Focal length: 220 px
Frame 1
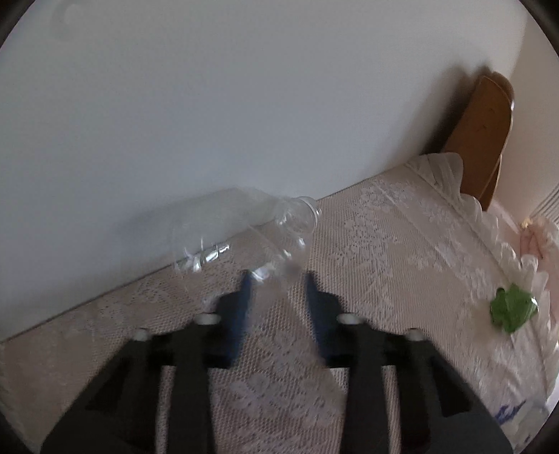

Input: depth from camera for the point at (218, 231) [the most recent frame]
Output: 5.8 in
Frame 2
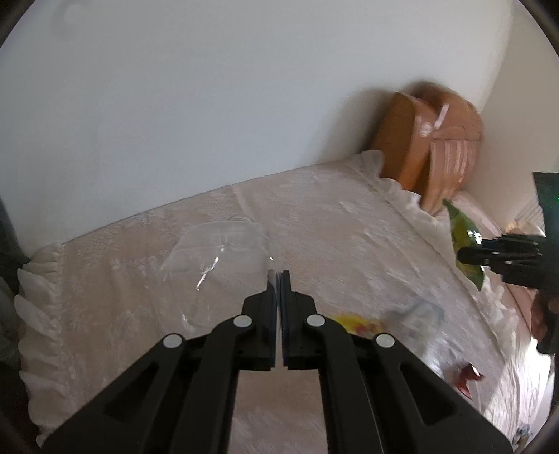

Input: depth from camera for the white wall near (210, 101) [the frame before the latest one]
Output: 3.2 in
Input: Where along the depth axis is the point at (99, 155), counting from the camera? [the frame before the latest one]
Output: 2.6 in
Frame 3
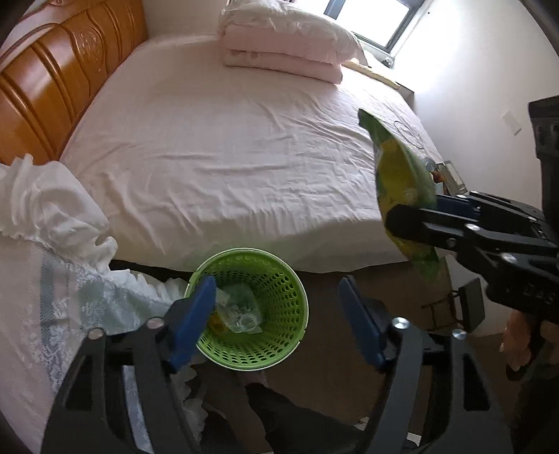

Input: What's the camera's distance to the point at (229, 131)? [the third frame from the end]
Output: 3.9 in
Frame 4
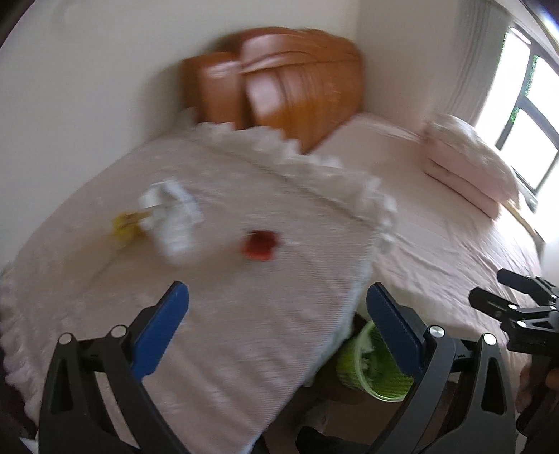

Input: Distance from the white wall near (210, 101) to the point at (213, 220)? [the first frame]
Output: 3.0 in
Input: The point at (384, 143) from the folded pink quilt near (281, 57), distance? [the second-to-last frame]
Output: 41.8 in
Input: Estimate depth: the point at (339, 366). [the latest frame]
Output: 23.3 in
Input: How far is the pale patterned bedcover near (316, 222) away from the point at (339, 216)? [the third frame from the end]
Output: 1.8 in
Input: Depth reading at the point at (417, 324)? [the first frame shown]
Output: 5.2 in
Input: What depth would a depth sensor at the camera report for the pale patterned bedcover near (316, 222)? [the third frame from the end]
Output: 12.7 in
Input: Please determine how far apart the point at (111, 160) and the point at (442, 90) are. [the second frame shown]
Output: 28.7 in
